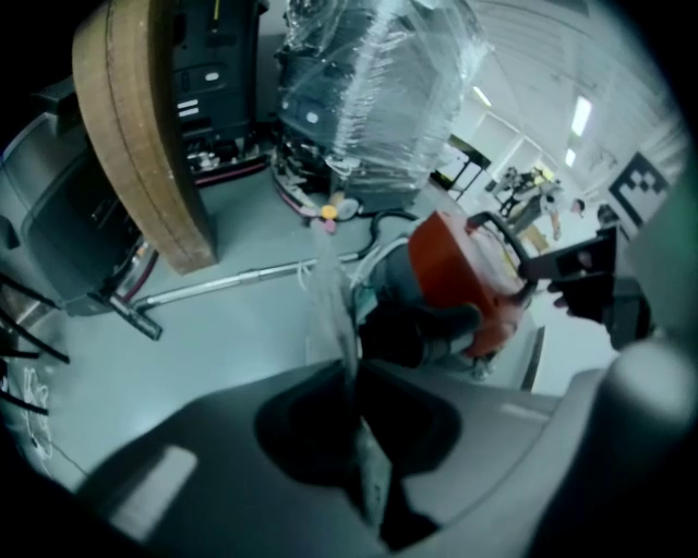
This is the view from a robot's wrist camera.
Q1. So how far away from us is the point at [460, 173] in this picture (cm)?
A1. 134.2 cm

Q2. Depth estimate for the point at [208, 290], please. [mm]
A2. 426 mm

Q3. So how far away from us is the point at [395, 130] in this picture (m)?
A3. 0.434 m

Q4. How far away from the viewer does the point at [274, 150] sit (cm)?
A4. 72.7 cm

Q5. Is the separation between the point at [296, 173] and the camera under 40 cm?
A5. no

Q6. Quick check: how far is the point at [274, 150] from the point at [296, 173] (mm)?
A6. 295 mm

